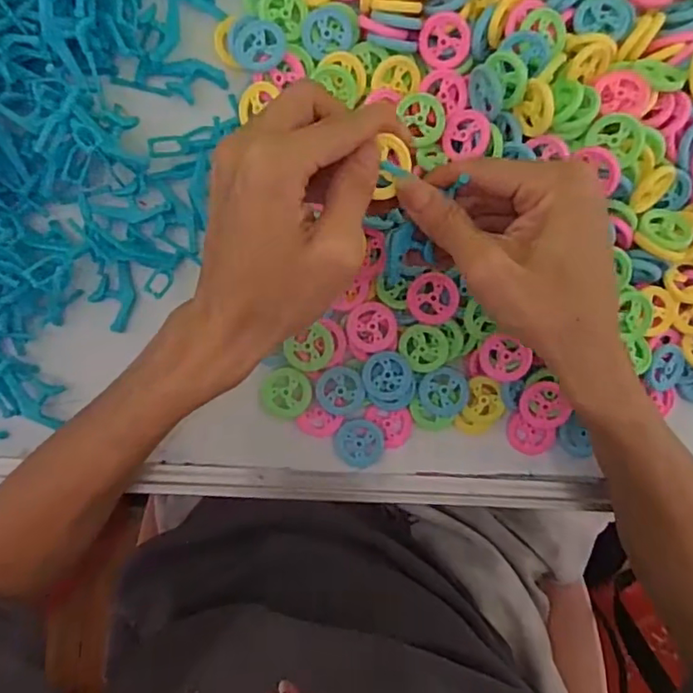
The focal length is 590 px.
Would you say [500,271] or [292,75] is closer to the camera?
[500,271]

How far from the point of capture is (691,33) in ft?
1.117

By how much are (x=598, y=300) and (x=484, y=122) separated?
137 mm

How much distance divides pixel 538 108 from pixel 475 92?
0.038 meters

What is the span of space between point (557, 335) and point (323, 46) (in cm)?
21.7

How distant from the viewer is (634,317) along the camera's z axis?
0.342 meters

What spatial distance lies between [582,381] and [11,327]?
307 millimetres

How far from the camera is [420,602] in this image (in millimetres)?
455

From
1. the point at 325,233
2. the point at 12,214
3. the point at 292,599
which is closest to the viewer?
the point at 325,233

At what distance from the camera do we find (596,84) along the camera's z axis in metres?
0.332

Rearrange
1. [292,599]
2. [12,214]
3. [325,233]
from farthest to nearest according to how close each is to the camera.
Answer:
[292,599], [12,214], [325,233]

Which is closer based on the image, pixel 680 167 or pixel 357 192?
pixel 357 192

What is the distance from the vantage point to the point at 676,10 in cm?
34.9

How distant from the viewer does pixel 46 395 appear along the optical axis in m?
0.343

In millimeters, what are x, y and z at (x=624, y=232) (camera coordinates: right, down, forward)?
(160, -66, 338)

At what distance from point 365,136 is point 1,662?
29.5cm

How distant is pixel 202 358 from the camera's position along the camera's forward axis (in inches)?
10.37

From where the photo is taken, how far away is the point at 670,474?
0.296 metres

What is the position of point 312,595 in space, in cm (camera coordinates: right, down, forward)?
(-2.7, 19.5, 46.3)

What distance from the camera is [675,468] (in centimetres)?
30.0

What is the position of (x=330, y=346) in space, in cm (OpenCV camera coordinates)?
(-1.0, 0.0, 35.0)

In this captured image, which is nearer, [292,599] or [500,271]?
[500,271]

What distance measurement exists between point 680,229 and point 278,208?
244 millimetres
